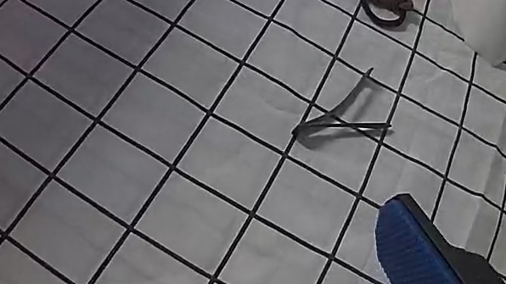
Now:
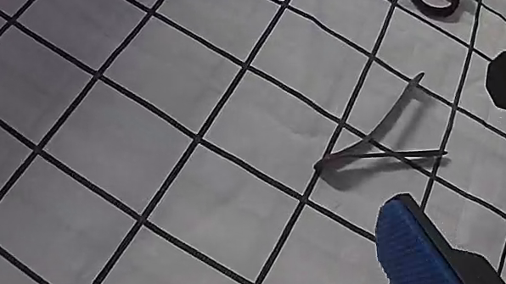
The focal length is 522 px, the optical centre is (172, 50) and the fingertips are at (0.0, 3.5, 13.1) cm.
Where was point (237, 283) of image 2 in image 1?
[239, 210]
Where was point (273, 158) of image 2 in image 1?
[263, 126]
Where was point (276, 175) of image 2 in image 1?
[265, 138]
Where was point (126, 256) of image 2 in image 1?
[163, 191]
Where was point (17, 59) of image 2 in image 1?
[77, 57]
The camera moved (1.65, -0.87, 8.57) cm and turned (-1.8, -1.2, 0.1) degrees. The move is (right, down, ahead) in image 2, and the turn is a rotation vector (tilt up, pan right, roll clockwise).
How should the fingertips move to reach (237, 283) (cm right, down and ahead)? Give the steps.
In image 1: (239, 210)
Lens distortion: too large to triangulate
Estimated depth ≈ 17.0 cm
Right of the camera ≈ 2.3 cm
Down from the camera ≈ 8.2 cm
From the fingertips = (right, down, depth) − fingertips = (2.3, 8.2, 17.0) − (0.0, 3.5, 13.1) = (2.3, 4.7, 3.9) cm
If I closed now, would that point be between the fingertips? no
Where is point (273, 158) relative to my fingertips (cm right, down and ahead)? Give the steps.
In image 1: (263, 126)
Lens distortion: small
Corrected for the turn = (263, 126) rotated by (1.8, 1.2, -0.1) degrees = (274, 109)
Shift in y = 109 − 158 = -49 px
Pixels from centre = 109 − 50 = 59 px
Depth = (focal length × move down − pixels from centre × move ahead) / shift = (522 × (-0.87) − 59 × 8.57) / (-49) = (-454.14 − 505.63) / (-49) = -959.77 / (-49) = 19.6 cm
Right of the camera ≈ 3.9 cm
Down from the camera ≈ 4.2 cm
From the fingertips = (right, down, depth) − fingertips = (3.9, 4.2, 19.6) − (0.0, 3.5, 13.1) = (3.9, 0.7, 6.5) cm
If I closed now, would that point be between the fingertips? no
